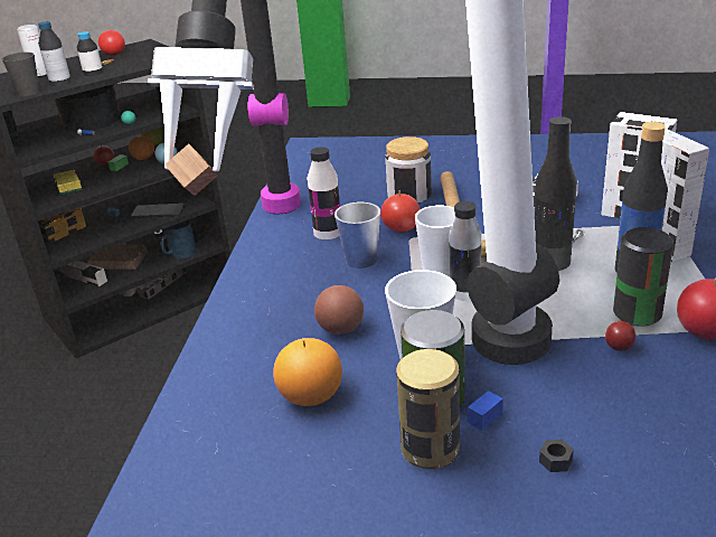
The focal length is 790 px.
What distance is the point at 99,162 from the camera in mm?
2462

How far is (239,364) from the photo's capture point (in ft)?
3.467

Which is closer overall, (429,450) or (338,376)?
(429,450)

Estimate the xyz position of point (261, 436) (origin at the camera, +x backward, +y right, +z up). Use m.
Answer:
(-0.934, -0.114, -0.198)

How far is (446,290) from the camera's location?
101.0 centimetres

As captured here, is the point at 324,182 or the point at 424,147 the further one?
the point at 424,147

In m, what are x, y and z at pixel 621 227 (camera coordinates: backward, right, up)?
(-1.137, 0.385, 0.060)

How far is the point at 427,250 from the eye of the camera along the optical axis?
115.2cm

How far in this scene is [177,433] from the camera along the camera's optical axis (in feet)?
3.120

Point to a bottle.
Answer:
(323, 195)

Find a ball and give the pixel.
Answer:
(339, 310)

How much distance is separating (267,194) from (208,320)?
34.2 centimetres

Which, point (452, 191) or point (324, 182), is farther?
point (452, 191)

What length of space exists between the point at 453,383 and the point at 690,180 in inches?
21.58

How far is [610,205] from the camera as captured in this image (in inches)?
51.69

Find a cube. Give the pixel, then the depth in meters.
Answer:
(190, 169), 0.930 meters

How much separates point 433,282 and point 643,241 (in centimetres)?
27.9

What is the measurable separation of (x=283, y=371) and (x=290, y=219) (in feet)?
1.669

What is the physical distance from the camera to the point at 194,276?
2791mm

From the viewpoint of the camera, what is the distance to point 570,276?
117.5 centimetres
